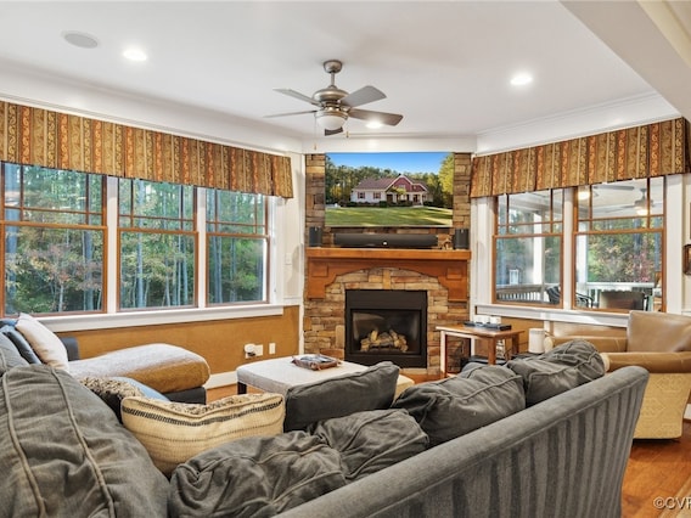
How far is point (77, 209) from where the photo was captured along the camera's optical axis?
3985 mm

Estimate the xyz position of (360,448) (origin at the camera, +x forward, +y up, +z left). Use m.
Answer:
(1.18, -0.47, -0.04)

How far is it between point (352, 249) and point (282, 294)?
35.7 inches

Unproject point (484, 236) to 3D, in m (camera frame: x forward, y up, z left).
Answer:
(5.20, 0.25, -1.52)

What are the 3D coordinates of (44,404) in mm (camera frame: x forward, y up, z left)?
(1002, -308, 638)

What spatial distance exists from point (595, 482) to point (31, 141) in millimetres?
4120

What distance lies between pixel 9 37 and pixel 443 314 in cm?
439

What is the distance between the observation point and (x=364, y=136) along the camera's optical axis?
5209 millimetres

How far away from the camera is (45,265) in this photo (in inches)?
150

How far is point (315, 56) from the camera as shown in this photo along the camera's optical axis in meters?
3.23

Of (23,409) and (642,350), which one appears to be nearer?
(23,409)

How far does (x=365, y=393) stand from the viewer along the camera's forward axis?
4.78 feet

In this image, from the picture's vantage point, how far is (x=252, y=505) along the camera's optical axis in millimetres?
908

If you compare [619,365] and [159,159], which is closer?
[619,365]

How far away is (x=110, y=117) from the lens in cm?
401

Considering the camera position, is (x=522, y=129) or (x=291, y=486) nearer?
(x=291, y=486)

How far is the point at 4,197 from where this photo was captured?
11.8 ft

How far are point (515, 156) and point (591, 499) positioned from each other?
381cm

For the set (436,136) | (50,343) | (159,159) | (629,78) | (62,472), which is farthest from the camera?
(436,136)

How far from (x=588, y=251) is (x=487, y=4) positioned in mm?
2808

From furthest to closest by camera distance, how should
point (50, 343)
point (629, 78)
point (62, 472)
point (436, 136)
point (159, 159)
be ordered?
point (436, 136), point (159, 159), point (629, 78), point (50, 343), point (62, 472)

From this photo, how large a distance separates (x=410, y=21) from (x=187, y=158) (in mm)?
2547

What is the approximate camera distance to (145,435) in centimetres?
112
